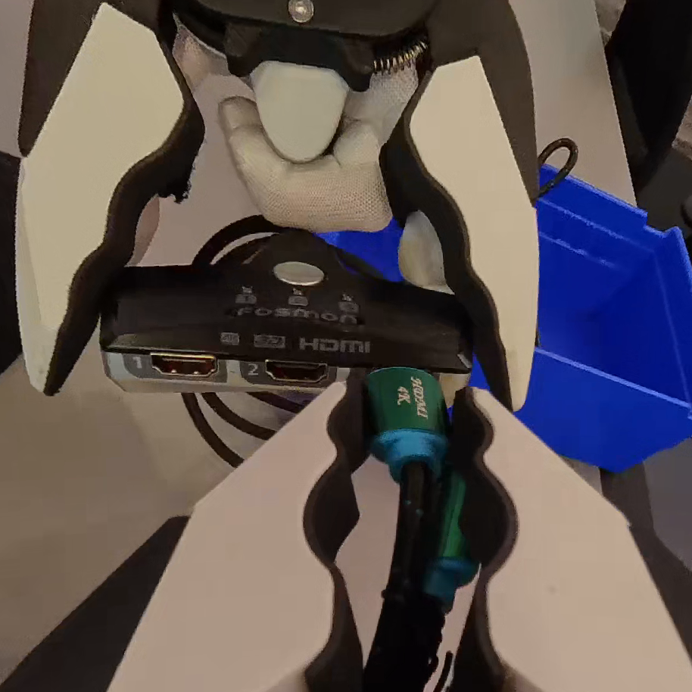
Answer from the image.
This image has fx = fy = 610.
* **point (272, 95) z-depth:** 193 mm
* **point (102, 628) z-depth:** 74 mm
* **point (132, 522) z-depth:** 326 mm
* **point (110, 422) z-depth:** 362 mm
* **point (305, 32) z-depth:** 170 mm
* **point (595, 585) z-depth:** 75 mm
